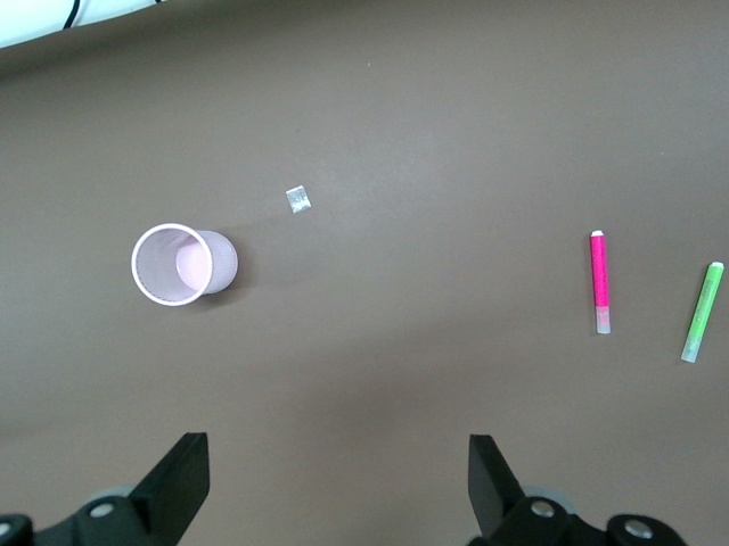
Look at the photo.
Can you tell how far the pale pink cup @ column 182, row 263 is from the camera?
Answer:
556 millimetres.
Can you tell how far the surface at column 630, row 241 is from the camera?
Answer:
559 millimetres.
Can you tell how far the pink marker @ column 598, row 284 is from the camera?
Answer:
558 millimetres.
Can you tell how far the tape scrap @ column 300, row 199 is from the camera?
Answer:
564 millimetres.
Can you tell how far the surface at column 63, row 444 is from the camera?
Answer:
596 millimetres.
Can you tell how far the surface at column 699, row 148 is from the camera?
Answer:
548 millimetres.
